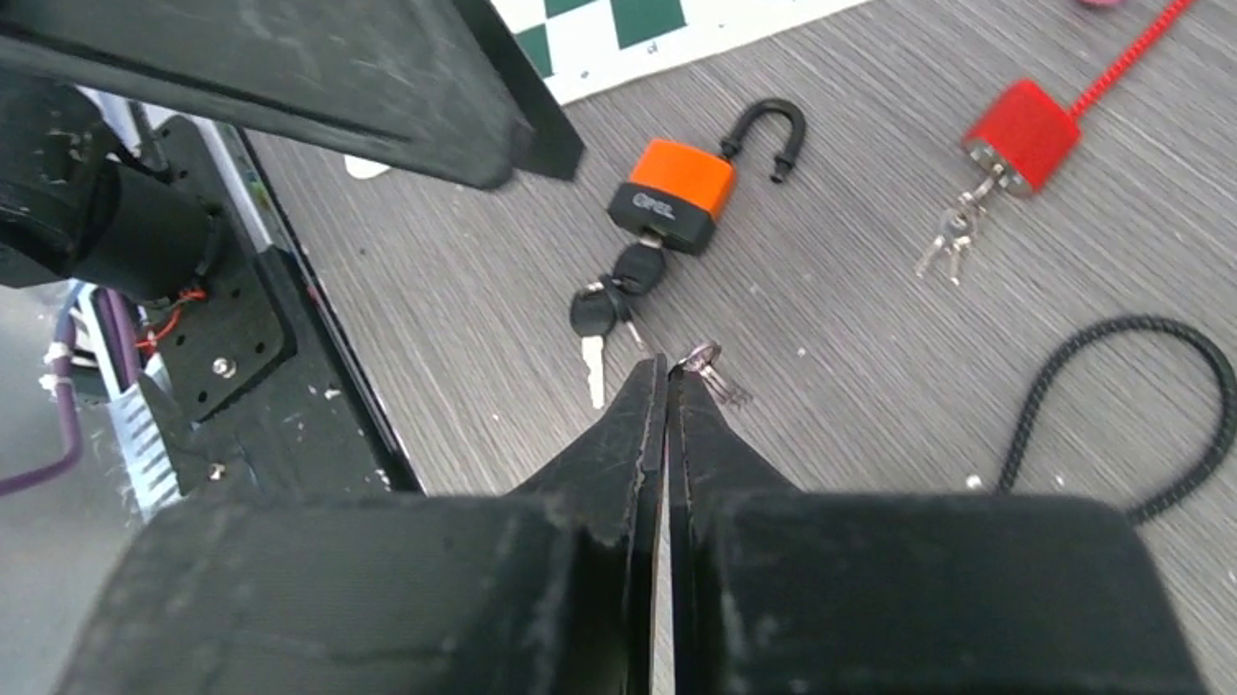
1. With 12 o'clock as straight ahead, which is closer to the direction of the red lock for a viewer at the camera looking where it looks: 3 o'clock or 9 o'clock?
3 o'clock.
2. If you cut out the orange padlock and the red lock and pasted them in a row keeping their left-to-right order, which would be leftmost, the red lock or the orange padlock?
The orange padlock.
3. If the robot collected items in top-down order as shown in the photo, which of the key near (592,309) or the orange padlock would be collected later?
The key.
